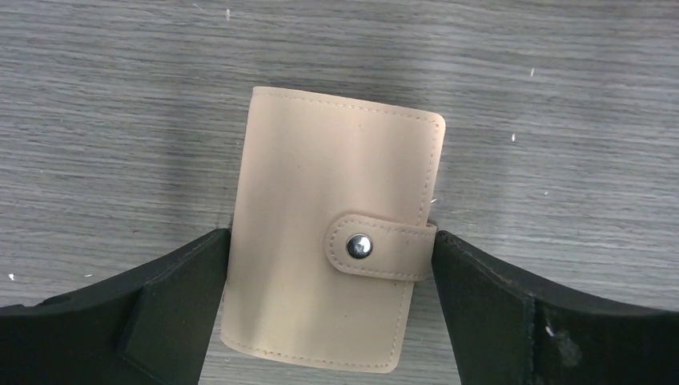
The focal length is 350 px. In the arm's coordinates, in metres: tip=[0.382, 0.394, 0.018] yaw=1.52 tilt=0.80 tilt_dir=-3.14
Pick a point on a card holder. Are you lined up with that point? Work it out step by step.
Card holder: pixel (333, 233)
Going straight down, the gripper lands at: (328, 238)
Error right in the image ~ 0.003 m
Error up in the image ~ 0.006 m
Image right, in the arm's axes = (cos(yaw), sin(yaw)) = (cos(1.52), sin(1.52)) = (0.051, 0.999)
Image up, in the arm's axes = (-sin(yaw), cos(yaw)) = (-0.999, 0.051)
Move = error right * image right + error up * image up = 0.003 * (0.051, 0.999) + 0.006 * (-0.999, 0.051) = (-0.006, 0.003) m
New position = tip + move = (0.382, 0.394) + (-0.006, 0.003) = (0.376, 0.397) m
Distance to move = sqrt((-0.006)**2 + 0.003**2) = 0.007 m
Lined up (within 0.02 m)? 0.007 < 0.02, so yes
